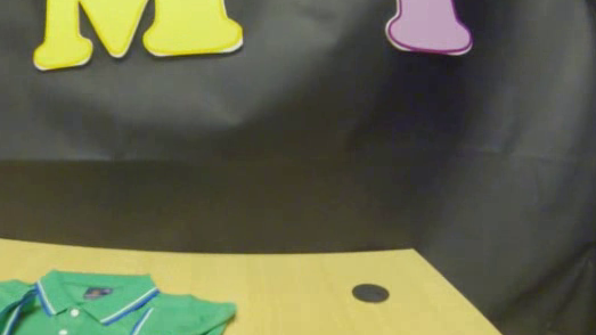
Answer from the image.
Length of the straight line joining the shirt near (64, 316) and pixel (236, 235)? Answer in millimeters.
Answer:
298 mm.
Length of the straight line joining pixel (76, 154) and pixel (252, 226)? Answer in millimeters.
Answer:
304 mm.
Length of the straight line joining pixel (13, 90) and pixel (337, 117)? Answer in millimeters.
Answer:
527 mm.
